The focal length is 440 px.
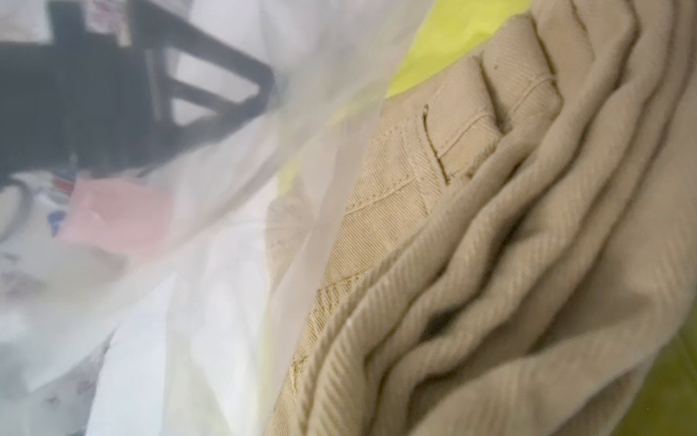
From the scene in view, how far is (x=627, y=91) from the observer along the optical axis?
0.429ft

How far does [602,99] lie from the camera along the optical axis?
136 mm

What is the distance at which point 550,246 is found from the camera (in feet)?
0.359

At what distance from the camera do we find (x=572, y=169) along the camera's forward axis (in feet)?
0.403

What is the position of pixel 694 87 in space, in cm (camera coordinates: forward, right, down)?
(13.0, 10.0, -3.5)

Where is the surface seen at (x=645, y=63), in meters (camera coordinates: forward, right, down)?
(0.135, 0.089, -0.043)

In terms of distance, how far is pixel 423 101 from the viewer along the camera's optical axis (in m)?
0.245

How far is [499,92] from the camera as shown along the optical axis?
0.660 feet

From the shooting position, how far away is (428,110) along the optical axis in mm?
238

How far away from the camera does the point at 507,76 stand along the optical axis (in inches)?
7.80

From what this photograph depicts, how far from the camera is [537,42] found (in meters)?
0.192
